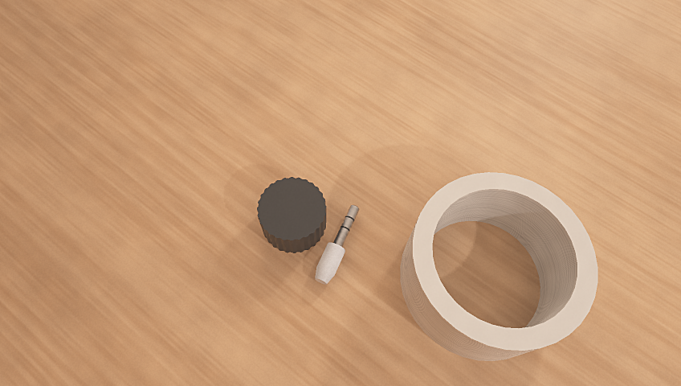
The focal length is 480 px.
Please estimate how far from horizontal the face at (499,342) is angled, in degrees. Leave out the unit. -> 1
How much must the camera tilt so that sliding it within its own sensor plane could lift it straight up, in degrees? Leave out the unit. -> 65
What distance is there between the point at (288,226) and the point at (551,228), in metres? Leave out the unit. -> 0.15
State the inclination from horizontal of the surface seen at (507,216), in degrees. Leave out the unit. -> 90
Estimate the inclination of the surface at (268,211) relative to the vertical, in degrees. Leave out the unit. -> 90
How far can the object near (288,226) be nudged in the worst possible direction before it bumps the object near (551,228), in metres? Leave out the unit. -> 0.05
